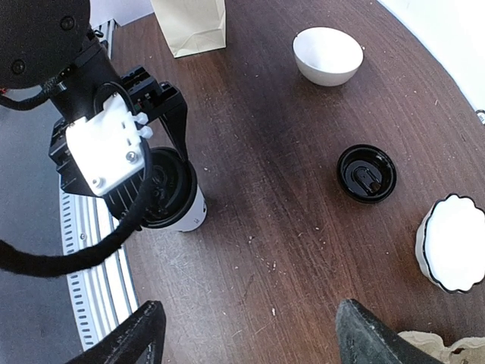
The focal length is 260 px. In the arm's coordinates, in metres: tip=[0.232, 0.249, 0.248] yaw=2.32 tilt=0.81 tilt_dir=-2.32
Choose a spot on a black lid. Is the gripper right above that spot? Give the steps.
Black lid: pixel (366, 170)
Going straight down, the gripper lands at: (263, 292)
Gap right in the image ≈ 0.157 m
Gap up in the image ≈ 0.160 m
Image right, in the arm's axes = (cos(yaw), sin(yaw)) = (cos(2.32), sin(2.32)) = (-0.681, 0.732)
Image up, in the arm's axes = (-sin(yaw), cos(yaw)) = (-0.732, -0.681)
Move = gap right × image right + gap up × image up = 0.157 × (-0.681, 0.732) + 0.160 × (-0.732, -0.681) = (-0.224, 0.006) m
Target = tip + move = (0.232, 0.249) + (-0.224, 0.006) = (0.008, 0.255) m
Distance to move = √((-0.224)² + 0.006²) = 0.224 m
Lined up (within 0.02 m)? 0.224 ≥ 0.02, so no
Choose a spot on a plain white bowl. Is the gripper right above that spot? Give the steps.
Plain white bowl: pixel (329, 56)
Going straight down, the gripper lands at: (263, 292)
Gap right in the image ≈ 0.135 m
Gap up in the image ≈ 0.377 m
Image right, in the arm's axes = (cos(yaw), sin(yaw)) = (cos(2.32), sin(2.32)) = (-0.681, 0.732)
Image up, in the arm's axes = (-sin(yaw), cos(yaw)) = (-0.732, -0.681)
Move = gap right × image right + gap up × image up = 0.135 × (-0.681, 0.732) + 0.377 × (-0.732, -0.681) = (-0.368, -0.158) m
Target = tip + move = (0.232, 0.249) + (-0.368, -0.158) = (-0.136, 0.091) m
Distance to move = √((-0.368)² + (-0.158)²) = 0.400 m
Lined up (within 0.02 m)? 0.400 ≥ 0.02, so no
